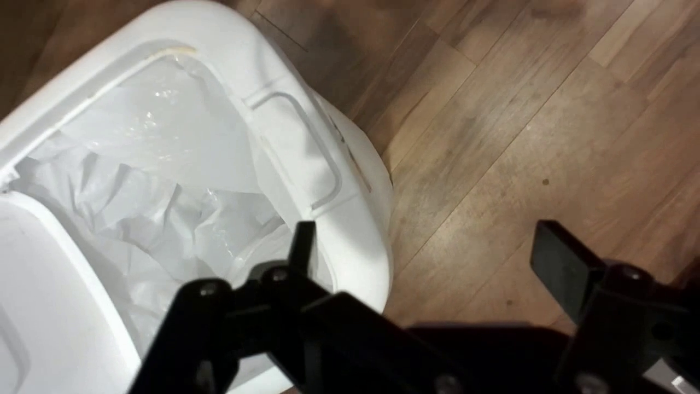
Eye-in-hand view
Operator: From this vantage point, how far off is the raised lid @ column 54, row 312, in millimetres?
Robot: 348 millimetres.
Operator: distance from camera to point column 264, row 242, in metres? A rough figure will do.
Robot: 0.30 metres, roughly.
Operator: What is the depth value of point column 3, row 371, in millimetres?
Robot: The depth is 365 millimetres.
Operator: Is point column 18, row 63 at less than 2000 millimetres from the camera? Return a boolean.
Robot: true
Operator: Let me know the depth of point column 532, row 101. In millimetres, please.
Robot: I'd estimate 782 millimetres.
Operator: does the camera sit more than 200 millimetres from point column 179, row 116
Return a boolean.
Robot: true
